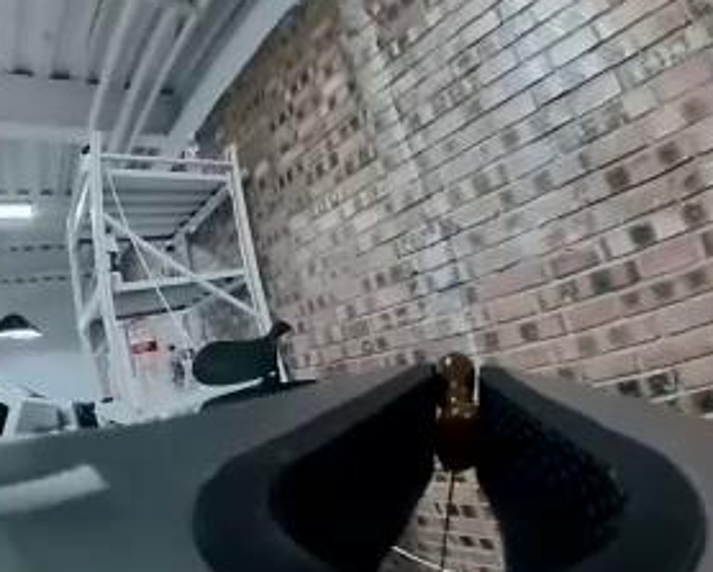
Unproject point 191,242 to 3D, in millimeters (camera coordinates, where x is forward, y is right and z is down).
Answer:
(2375, -1002, -229)

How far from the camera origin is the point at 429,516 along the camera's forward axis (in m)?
1.23

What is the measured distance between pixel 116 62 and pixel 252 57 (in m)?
0.74

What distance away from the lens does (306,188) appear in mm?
1379

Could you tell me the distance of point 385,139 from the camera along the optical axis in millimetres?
1056

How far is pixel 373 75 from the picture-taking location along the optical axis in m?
1.05

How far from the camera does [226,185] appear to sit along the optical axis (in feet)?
5.63

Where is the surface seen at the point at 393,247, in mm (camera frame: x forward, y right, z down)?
(1105, 103, -107)

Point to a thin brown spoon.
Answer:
[452,421]

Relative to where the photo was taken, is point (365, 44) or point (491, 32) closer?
point (491, 32)

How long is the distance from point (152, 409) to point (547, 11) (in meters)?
1.83

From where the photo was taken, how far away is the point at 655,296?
0.62 metres

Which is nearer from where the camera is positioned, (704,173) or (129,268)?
(704,173)

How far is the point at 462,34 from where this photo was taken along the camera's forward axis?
0.80 metres

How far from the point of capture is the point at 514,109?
747 mm

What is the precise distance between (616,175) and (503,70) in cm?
36.1

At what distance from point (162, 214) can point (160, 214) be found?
0.054ft
